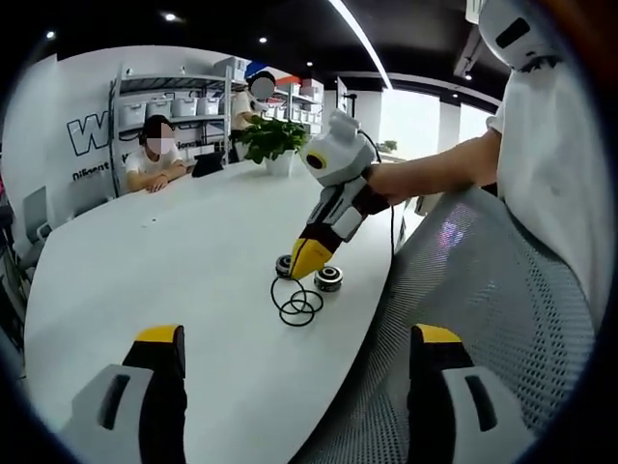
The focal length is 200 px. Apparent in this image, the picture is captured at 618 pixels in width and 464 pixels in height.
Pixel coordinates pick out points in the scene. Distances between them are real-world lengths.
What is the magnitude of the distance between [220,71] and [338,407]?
10.822 feet

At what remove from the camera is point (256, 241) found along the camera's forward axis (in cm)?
39.8

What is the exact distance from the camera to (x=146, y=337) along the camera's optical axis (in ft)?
0.23

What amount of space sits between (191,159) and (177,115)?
0.69 m

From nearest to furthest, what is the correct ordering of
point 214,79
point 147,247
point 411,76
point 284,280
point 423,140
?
1. point 284,280
2. point 147,247
3. point 214,79
4. point 411,76
5. point 423,140

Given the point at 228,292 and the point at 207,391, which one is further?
the point at 228,292

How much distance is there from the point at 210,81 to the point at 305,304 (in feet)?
9.84

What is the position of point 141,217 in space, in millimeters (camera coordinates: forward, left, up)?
(492, 516, 57)

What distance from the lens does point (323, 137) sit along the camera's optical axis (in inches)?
8.24

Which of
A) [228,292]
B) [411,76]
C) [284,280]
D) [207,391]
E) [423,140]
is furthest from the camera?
[423,140]

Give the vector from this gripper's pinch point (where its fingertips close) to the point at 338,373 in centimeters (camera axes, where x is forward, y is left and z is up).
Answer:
(5.4, -3.1, -8.1)

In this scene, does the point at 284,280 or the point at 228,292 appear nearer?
the point at 228,292

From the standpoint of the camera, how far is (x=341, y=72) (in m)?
3.98

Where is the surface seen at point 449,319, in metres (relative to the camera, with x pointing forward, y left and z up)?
(0.140, -0.133, -0.078)

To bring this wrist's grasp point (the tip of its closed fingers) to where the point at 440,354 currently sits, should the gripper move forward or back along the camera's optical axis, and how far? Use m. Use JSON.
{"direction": "back", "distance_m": 0.051}

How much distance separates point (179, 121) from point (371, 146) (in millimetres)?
2379

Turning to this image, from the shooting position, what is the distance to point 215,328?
210 millimetres

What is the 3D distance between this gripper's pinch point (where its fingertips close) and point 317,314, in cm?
13.4

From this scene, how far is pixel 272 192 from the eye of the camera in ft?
2.29

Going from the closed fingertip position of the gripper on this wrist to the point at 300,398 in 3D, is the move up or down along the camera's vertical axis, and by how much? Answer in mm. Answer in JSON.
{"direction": "down", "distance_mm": 94}

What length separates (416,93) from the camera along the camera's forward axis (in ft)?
13.09

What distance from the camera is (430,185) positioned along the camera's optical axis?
9.67 inches

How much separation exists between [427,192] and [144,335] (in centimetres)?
34.2

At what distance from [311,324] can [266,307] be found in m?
0.06

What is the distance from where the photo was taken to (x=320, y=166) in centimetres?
23.0

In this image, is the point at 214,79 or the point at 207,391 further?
the point at 214,79

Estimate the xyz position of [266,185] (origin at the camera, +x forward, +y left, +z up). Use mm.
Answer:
(795, 155, 200)
